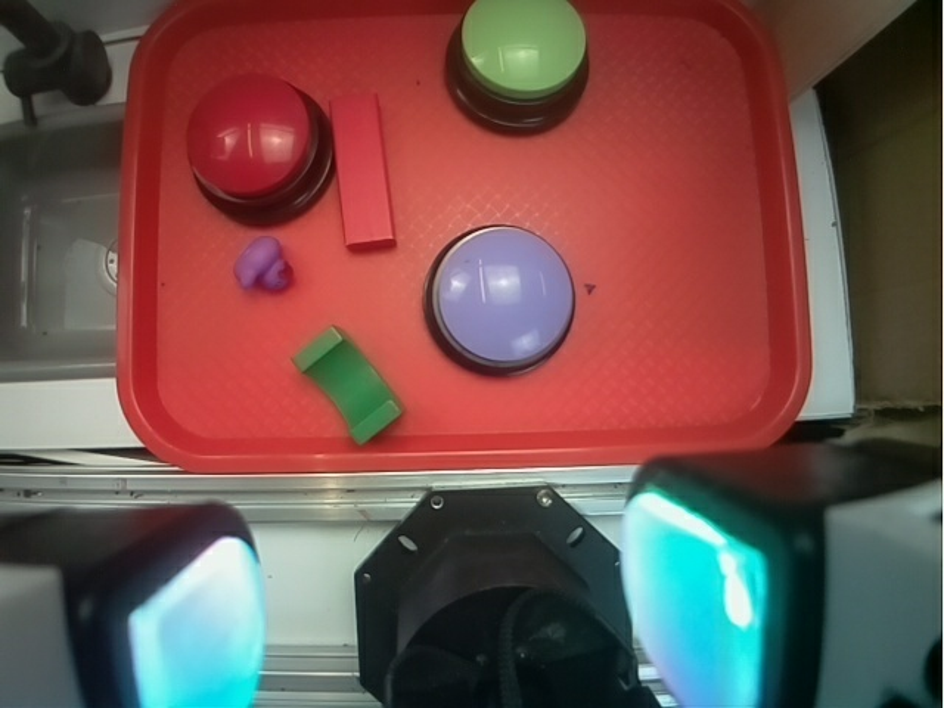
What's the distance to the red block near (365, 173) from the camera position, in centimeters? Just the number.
28.4
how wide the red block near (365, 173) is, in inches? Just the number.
1.2
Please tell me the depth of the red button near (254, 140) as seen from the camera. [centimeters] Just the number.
26.0
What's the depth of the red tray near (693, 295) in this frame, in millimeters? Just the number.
297
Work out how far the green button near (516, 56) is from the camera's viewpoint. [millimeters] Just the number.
267
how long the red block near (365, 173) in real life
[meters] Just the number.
0.093
